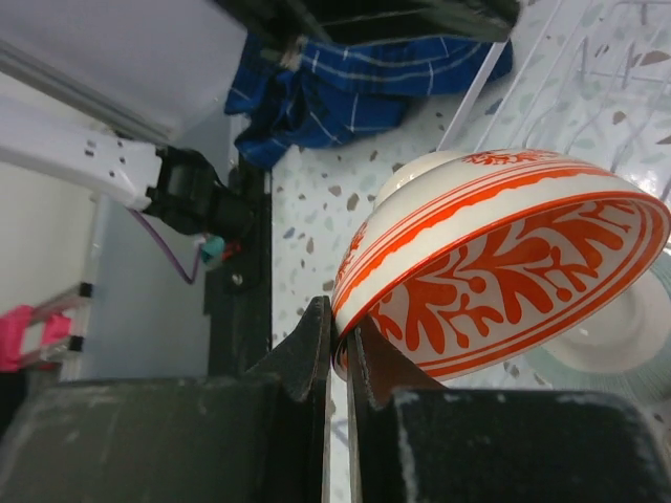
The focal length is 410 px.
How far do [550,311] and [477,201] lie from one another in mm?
95

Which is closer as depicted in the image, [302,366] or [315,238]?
[302,366]

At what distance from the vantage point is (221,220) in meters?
0.51

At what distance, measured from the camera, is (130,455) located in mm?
31

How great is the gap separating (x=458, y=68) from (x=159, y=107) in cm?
59.5

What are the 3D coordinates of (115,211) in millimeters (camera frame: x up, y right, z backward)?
(97, -473, -849)

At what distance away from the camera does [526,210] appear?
0.10 m

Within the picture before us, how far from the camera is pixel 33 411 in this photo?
0.108 feet

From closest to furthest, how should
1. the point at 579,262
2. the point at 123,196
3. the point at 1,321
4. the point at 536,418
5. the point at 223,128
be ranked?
the point at 536,418
the point at 579,262
the point at 123,196
the point at 223,128
the point at 1,321

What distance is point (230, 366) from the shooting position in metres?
0.51

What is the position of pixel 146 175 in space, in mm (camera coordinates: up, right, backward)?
(87, -209, -434)

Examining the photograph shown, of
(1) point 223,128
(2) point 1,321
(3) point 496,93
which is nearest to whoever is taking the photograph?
(3) point 496,93

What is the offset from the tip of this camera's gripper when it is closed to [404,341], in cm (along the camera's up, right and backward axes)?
(-1.7, 2.7, -2.5)

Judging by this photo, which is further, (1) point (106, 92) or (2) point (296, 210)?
(1) point (106, 92)

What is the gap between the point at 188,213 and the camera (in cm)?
46.5

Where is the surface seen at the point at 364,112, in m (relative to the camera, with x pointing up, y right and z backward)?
(0.149, 0.021, -0.423)

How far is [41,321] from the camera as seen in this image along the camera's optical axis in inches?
34.60

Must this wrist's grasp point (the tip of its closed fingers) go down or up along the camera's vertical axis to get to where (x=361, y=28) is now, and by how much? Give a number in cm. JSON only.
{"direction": "up", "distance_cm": 12.1}

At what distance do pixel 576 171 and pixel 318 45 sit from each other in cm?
32.4

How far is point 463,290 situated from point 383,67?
234mm

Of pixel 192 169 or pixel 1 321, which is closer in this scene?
pixel 192 169

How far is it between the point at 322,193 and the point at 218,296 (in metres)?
0.20

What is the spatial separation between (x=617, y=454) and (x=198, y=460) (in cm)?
3.1

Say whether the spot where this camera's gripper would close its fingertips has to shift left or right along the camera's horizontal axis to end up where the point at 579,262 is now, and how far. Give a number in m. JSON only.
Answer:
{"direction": "right", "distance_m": 0.093}

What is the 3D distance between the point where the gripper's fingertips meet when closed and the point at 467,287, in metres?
0.06

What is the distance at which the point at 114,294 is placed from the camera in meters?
0.75

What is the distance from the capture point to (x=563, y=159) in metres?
0.11
